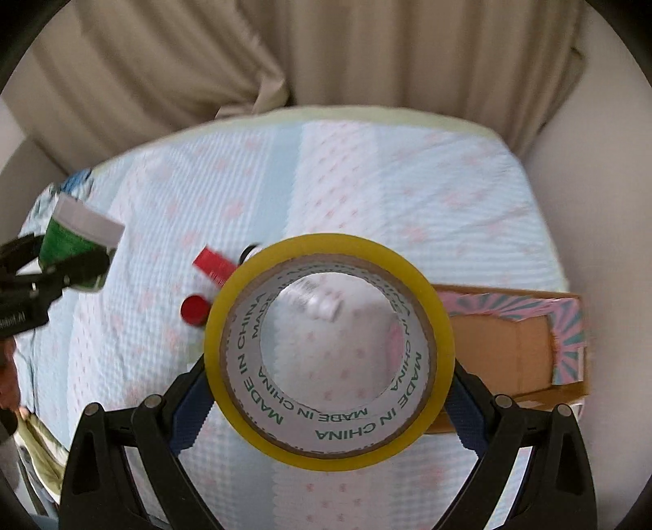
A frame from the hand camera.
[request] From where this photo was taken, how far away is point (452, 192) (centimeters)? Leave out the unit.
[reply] 42.0
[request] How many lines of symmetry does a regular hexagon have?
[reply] A regular hexagon has six lines of symmetry.
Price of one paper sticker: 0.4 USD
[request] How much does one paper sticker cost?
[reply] One paper sticker costs 0.4 USD.
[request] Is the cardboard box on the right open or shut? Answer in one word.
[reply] Open
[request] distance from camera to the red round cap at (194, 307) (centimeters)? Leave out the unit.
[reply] 34.8
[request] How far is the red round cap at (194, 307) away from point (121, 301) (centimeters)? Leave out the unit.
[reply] 22.6
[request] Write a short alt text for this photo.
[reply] A black gripper holds a roll of tape above a patterned cloth with a cardboard box and small items on it.
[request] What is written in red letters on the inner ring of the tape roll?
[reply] The letters are green, not red.
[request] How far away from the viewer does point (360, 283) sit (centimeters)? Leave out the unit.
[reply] 37.6
